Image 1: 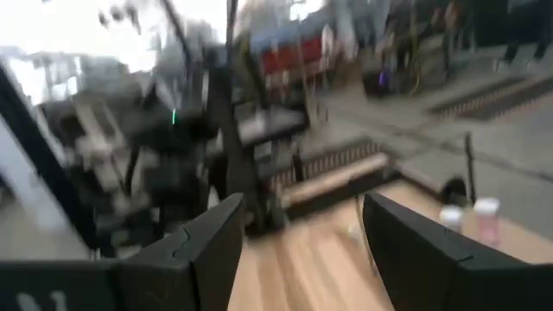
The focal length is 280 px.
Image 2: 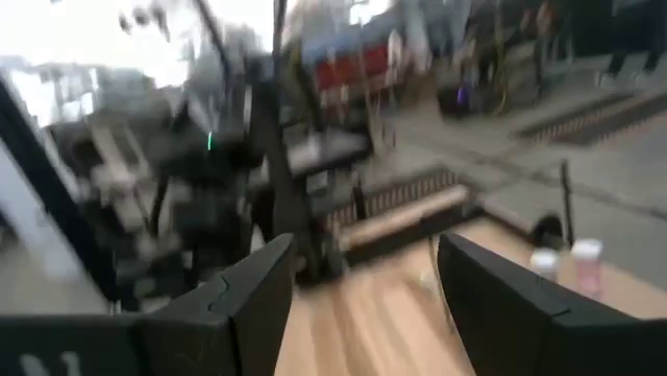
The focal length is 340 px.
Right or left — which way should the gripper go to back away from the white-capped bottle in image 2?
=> Left
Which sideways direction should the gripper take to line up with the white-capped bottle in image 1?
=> Right
